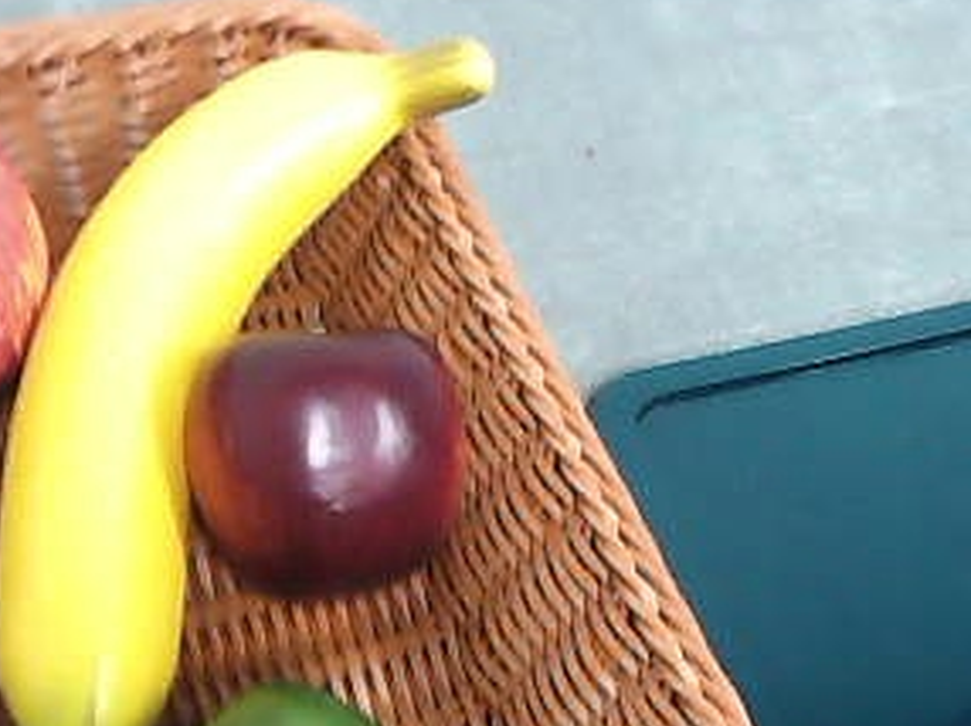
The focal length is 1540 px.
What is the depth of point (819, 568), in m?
0.41
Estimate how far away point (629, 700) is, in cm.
33.2
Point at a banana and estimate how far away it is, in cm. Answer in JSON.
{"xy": [161, 276], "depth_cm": 35.0}
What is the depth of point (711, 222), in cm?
47.6
